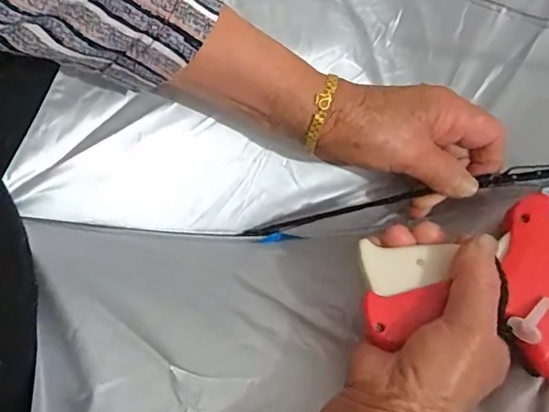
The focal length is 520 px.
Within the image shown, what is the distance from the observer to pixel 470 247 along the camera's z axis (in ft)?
0.926

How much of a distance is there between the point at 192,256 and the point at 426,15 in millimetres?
258

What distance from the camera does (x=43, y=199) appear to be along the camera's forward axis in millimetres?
355

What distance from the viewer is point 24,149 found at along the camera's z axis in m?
0.352

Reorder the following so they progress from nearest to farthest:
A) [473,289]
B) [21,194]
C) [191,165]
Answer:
[473,289], [21,194], [191,165]

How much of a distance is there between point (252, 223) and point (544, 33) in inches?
9.58

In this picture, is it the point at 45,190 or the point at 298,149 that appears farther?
the point at 298,149

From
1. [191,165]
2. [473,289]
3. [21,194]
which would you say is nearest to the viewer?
[473,289]

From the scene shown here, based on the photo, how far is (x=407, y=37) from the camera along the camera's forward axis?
409mm

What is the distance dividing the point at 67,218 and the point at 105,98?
0.090 meters

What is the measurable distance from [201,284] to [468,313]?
6.75 inches

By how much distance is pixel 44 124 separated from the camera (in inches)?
14.04

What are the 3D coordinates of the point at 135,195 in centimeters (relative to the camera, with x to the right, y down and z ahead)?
(-10.2, -0.8, 37.9)

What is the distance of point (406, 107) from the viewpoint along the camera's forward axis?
30.0cm

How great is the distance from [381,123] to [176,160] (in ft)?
0.524

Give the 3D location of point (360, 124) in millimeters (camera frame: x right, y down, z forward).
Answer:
(49, -47, 297)

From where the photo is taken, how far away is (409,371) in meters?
0.261

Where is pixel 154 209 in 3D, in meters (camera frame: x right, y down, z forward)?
(-0.090, 0.002, 0.383)

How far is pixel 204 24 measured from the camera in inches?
11.04

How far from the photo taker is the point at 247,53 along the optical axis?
290 mm

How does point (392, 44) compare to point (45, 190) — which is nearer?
point (45, 190)

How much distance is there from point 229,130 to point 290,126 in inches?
3.30
